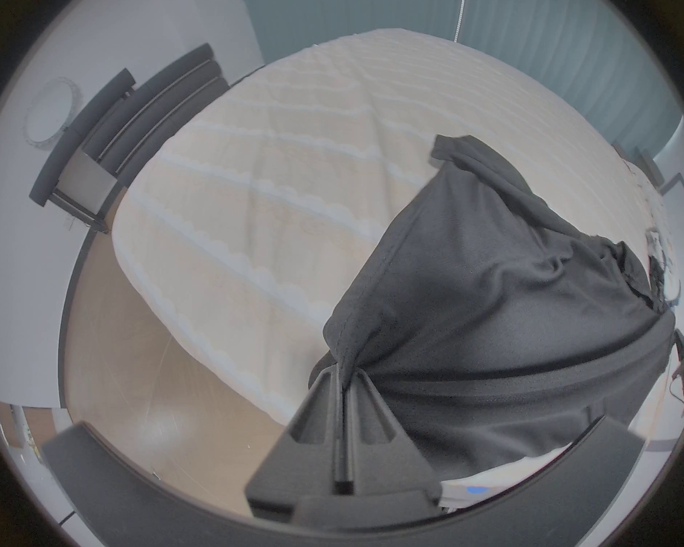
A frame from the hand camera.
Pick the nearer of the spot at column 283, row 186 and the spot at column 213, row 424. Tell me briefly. The spot at column 283, row 186 is in front.
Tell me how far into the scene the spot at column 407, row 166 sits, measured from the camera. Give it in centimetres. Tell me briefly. It's 16.2 centimetres away.
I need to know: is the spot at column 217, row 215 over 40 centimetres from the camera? No.
